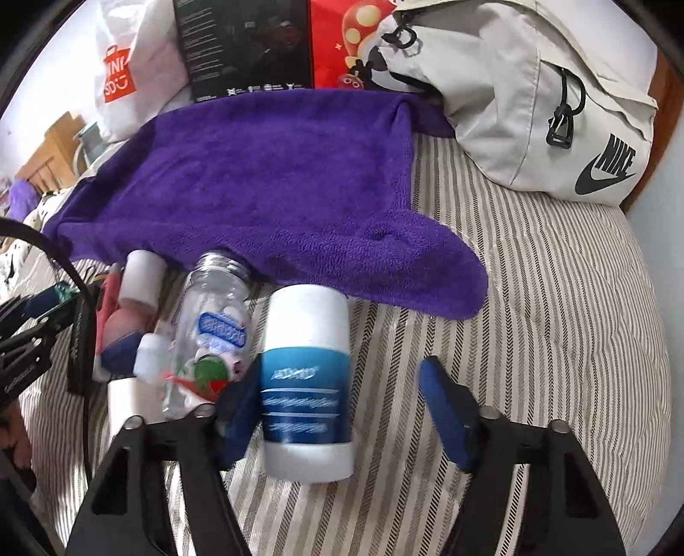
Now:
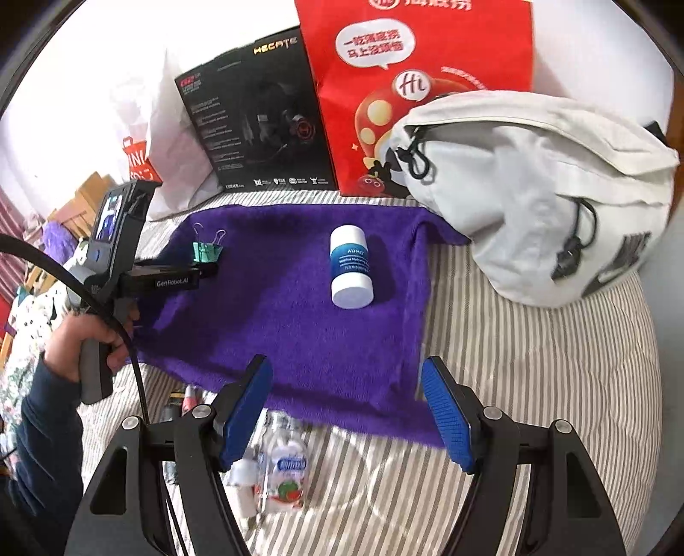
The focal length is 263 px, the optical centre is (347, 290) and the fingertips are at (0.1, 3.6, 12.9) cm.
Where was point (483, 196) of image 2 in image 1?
[469, 67]
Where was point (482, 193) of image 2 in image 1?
[467, 65]
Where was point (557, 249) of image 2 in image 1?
[548, 116]
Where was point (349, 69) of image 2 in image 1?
out of view
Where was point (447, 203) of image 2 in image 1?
[432, 68]
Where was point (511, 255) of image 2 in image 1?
[502, 115]
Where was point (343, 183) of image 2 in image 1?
[321, 84]
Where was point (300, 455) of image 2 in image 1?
[238, 320]
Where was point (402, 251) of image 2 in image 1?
[380, 127]
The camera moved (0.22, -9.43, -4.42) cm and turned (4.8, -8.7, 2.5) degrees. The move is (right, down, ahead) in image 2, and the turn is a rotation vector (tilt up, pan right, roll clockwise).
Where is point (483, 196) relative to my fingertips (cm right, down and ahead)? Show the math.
In image 1: (469, 67)
Lens distortion: too large to triangulate
Estimated depth ≈ 17.6 cm
Right of the camera ≈ 10.5 cm
Down from the camera ≈ -7.3 cm
From the fingertips = (right, down, depth) - fingertips = (10.5, -7.3, 17.6) - (0.1, 3.6, 12.9) = (10.4, -10.9, 4.7) cm
Is that point where the fingertips would close? no
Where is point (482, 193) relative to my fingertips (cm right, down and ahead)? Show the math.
In image 1: (467, 65)
Lens distortion: too large to triangulate
Estimated depth ≈ 17.5 cm
Right of the camera ≈ 10.4 cm
Down from the camera ≈ -7.5 cm
From the fingertips = (right, down, depth) - fingertips = (10.4, -7.5, 17.5) - (0.1, 3.6, 12.9) = (10.3, -11.1, 4.6) cm
Is that point where the fingertips would close? no
